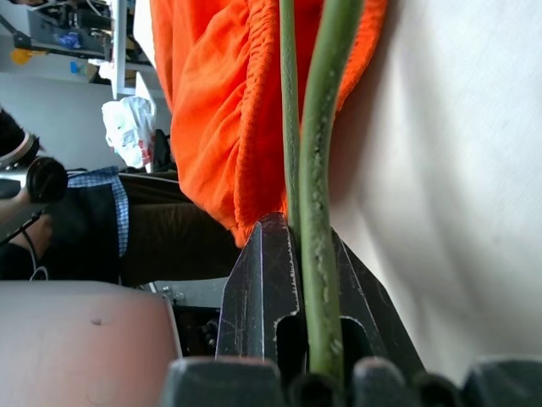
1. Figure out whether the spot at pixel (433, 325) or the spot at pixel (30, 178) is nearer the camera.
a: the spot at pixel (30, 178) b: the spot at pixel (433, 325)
b
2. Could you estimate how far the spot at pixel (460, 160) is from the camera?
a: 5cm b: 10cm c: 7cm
b
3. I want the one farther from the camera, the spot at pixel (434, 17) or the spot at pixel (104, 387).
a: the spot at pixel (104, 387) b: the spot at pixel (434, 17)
a
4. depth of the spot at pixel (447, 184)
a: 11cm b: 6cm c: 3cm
a
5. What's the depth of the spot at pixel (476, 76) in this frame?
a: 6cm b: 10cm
b
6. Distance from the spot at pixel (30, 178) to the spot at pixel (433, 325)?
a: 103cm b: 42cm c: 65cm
b
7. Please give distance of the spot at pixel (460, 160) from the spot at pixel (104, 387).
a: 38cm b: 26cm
b
